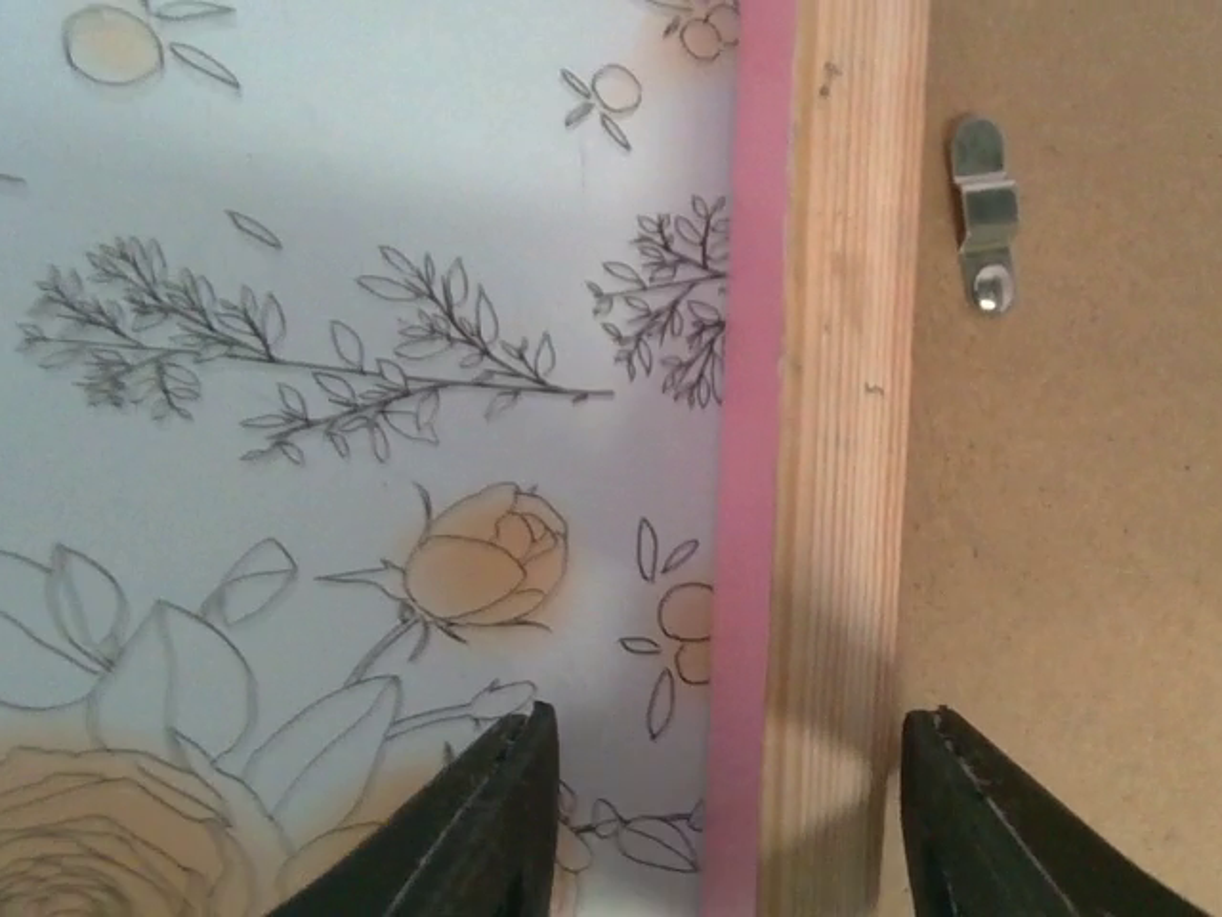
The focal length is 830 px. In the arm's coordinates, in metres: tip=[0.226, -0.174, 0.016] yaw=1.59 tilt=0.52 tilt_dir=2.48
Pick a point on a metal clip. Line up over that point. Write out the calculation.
Metal clip: pixel (988, 195)
Spot straight below the gripper: (729, 755)
Gap right in the picture ~ 0.033 m
Gap up in the picture ~ 0.065 m
Picture right, in the arm's axes = (cos(yaw), sin(yaw)) = (cos(1.59), sin(1.59)) = (-0.019, 1.000)
Picture up, in the arm's axes = (-sin(yaw), cos(yaw)) = (-1.000, -0.019)
Move = gap right * picture right + gap up * picture up = 0.033 * (-0.019, 1.000) + 0.065 * (-1.000, -0.019) = (-0.066, 0.032) m
Goal = tip + move = (0.226, -0.174) + (-0.066, 0.032) = (0.160, -0.142) m
Length of the move = sqrt((-0.066)**2 + 0.032**2) = 0.073 m
Lined up already (within 0.02 m)? 0.073 >= 0.02, so no
